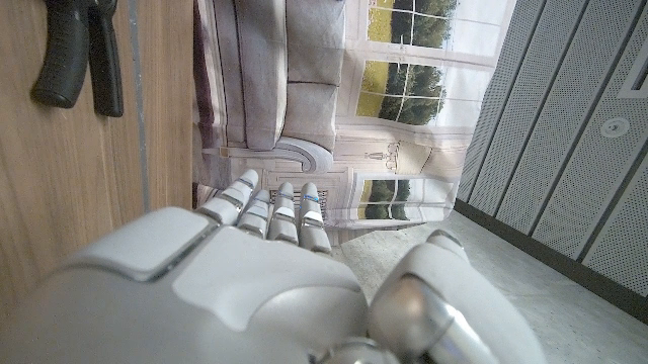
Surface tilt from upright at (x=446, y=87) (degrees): 3
